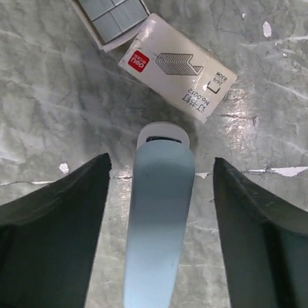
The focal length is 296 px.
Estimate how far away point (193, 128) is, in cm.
17.6
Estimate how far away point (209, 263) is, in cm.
20.1
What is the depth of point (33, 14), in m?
0.155
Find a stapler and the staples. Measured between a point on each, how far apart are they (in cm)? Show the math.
Stapler: pixel (157, 225), depth ≈ 14.2 cm
Staples: pixel (179, 66), depth ≈ 15.0 cm
Offset in the image plane ≈ 7.9 cm
Depth offset = 15.0 − 14.2 = 0.8 cm
Distance = √(offset in the image plane² + depth offset²) = √(7.9² + 0.8²) = 7.9 cm
